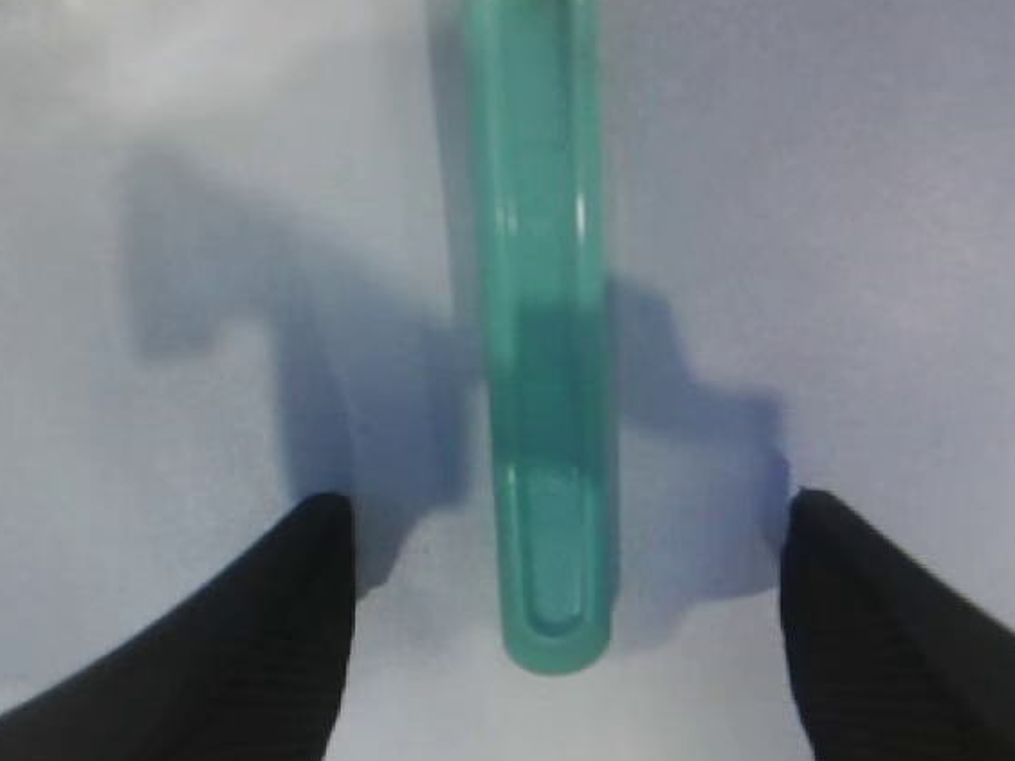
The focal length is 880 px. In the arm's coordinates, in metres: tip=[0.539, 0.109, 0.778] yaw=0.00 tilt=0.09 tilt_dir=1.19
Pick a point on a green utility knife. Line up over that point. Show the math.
Green utility knife: pixel (529, 26)
Spot straight below the gripper: (572, 583)
Error right in the picture ≈ -0.006 m
Error up in the picture ≈ 0.071 m
Picture right, in the arm's axes = (cos(yaw), sin(yaw)) = (cos(0.00), sin(0.00)) = (1.000, 0.000)
Picture up, in the arm's axes = (-sin(yaw), cos(yaw)) = (0.000, 1.000)
Move = error right × picture right + error up × picture up = -0.006 × (1.000, 0.000) + 0.071 × (0.000, 1.000) = (-0.006, 0.071) m
Goal = tip + move = (0.539, 0.109) + (-0.006, 0.071) = (0.533, 0.180) m
Distance to move = √((-0.006)² + 0.071²) = 0.071 m
Already lined up (within 0.02 m)? 0.071 ≥ 0.02, so no
